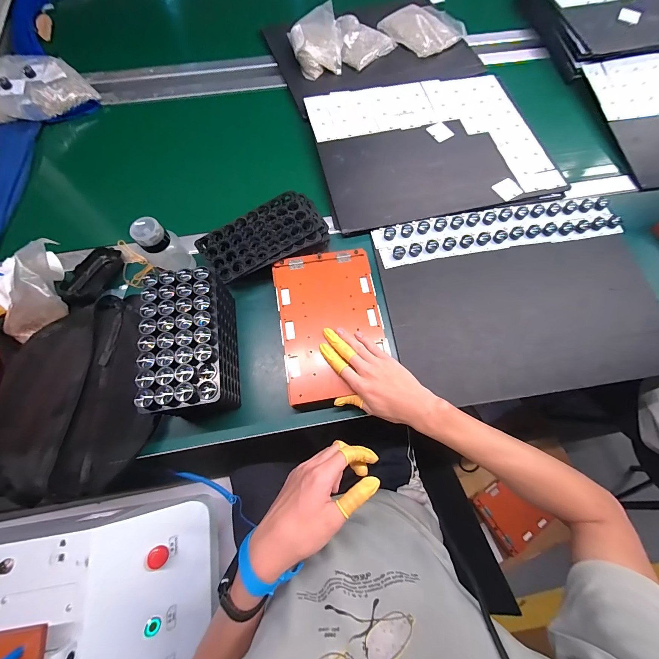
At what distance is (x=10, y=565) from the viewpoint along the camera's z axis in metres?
0.403

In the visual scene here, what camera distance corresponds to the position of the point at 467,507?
0.864 metres

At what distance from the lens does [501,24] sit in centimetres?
74.2

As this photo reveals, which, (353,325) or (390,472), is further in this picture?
(390,472)

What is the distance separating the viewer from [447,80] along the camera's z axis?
26.88 inches

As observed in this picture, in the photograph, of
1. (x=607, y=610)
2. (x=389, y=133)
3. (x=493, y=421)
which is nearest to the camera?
(x=607, y=610)

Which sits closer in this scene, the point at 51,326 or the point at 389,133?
the point at 51,326

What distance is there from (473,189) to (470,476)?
813 millimetres

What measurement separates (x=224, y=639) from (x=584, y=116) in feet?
3.760

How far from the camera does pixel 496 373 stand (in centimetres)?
47.4

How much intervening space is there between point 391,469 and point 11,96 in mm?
1136

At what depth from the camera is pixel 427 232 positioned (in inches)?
21.94

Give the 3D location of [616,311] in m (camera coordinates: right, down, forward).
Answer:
(0.515, -0.032, 0.517)

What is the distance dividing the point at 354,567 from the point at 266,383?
27.1cm

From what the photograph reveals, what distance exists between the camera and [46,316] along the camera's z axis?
0.468 meters

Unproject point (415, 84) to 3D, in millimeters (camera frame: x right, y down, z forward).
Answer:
(202, -577, 677)

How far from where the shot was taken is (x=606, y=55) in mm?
674

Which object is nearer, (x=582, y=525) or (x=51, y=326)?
(x=582, y=525)

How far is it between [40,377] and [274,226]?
423mm

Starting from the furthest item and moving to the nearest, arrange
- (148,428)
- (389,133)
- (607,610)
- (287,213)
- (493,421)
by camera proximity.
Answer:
(493,421) → (389,133) → (287,213) → (148,428) → (607,610)

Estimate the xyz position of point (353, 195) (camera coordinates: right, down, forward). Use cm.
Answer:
(4.9, -27.2, 58.3)

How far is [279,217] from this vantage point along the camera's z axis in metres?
0.511

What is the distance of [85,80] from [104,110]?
6.6 centimetres
